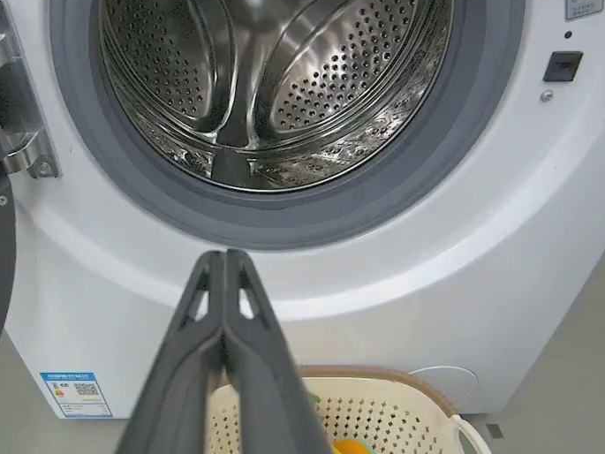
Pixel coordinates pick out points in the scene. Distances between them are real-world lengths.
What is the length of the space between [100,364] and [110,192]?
0.773ft

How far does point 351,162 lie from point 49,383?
456mm

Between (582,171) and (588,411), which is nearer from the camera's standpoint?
(582,171)

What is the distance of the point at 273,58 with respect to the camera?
40.9 cm

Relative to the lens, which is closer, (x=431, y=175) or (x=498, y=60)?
(x=498, y=60)

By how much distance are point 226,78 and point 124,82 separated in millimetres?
96

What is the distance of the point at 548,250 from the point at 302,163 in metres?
0.244

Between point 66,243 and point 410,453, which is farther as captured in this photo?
point 410,453

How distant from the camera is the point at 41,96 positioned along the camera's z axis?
1.027ft

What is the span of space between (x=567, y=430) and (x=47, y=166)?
731 mm

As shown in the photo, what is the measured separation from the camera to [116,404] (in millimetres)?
537

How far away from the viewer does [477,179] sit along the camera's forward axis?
1.319 ft

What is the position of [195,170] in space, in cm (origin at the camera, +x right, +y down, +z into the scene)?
(-11.8, -6.1, 46.0)

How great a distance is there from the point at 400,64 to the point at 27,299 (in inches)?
16.97

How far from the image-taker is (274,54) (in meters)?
0.408

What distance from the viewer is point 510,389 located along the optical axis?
578mm

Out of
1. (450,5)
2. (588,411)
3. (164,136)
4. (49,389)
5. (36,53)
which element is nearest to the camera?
(36,53)

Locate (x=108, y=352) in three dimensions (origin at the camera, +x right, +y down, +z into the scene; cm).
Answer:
(-22.7, 14.8, 47.1)

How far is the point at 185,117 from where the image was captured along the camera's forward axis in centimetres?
42.7

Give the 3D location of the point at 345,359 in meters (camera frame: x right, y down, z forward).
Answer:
(0.047, 0.155, 0.509)

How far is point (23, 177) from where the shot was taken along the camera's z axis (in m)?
0.342

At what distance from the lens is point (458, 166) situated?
1.298 ft

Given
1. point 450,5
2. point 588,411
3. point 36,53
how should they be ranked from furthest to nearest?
point 588,411 > point 450,5 > point 36,53
